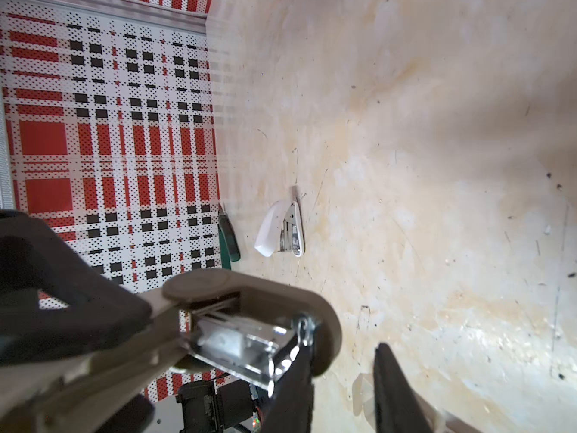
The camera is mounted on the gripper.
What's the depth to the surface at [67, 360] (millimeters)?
about 80 millimeters
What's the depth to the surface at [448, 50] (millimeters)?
about 134 millimeters
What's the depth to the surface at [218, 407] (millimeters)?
about 503 millimeters
